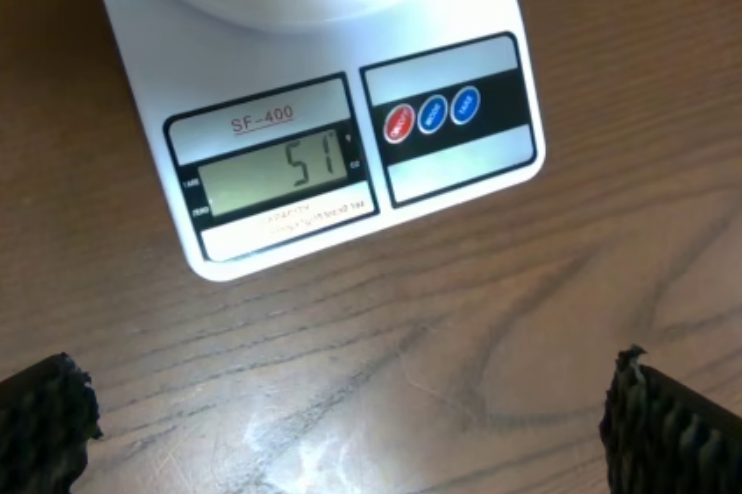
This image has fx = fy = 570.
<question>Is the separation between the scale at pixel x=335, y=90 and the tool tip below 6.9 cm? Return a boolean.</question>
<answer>false</answer>
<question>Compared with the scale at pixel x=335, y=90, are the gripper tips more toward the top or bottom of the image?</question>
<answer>bottom</answer>
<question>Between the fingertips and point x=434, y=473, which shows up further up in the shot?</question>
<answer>the fingertips</answer>
